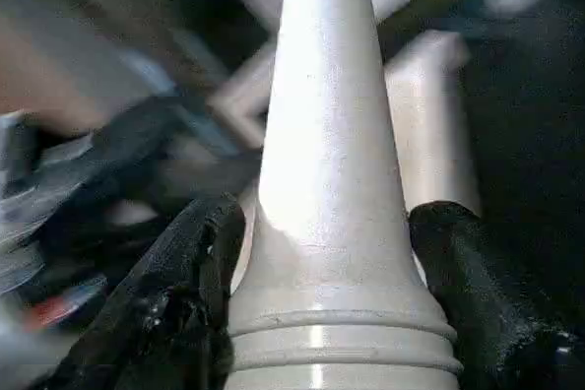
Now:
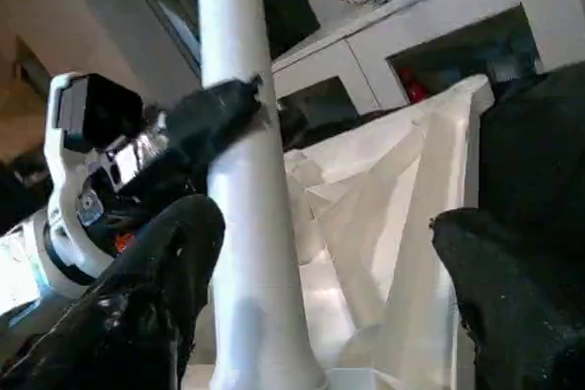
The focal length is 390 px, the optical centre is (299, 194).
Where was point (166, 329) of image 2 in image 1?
on the gripper
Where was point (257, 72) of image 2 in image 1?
moved
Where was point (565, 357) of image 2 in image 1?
on the gripper
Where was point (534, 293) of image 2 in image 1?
on the gripper
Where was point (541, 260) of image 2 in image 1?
on the gripper
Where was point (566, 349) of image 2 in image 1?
on the gripper
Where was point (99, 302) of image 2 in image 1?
on the gripper
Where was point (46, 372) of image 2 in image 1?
on the gripper
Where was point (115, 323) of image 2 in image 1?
on the gripper
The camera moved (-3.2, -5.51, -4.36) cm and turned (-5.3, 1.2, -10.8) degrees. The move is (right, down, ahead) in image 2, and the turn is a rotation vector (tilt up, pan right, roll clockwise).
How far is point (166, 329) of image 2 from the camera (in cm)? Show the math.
In image 1: it moves with the camera, so can't triangulate
Depth ≈ 7.2 cm
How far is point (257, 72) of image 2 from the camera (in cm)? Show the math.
In image 1: it moved, so can't triangulate
Depth ≈ 18.6 cm
